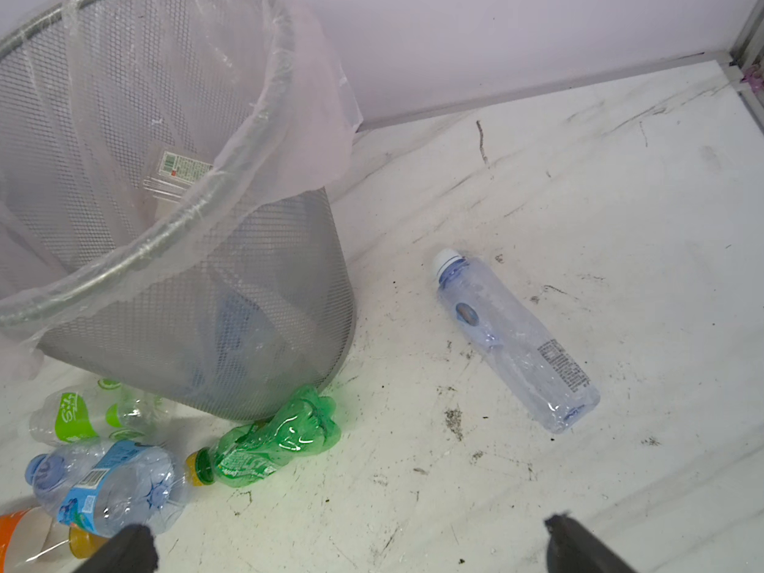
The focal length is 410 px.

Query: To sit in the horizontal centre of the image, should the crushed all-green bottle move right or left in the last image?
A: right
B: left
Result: A
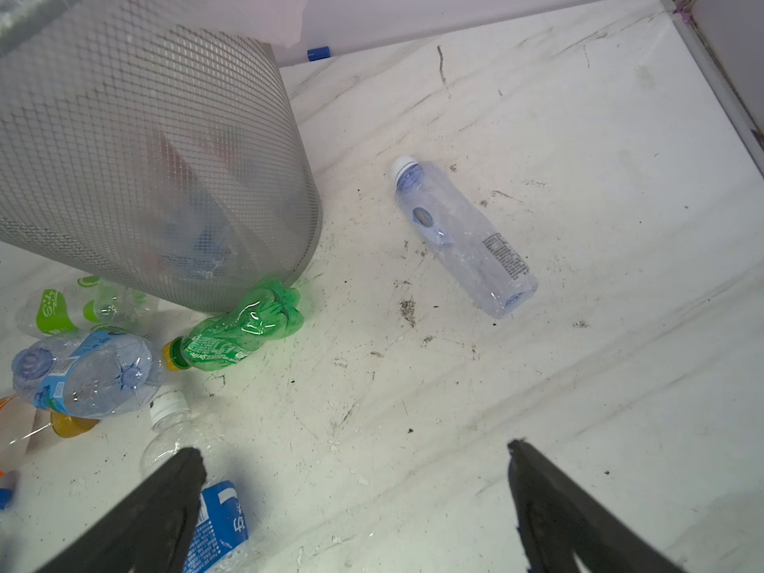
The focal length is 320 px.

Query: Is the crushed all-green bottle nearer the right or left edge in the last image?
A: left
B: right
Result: A
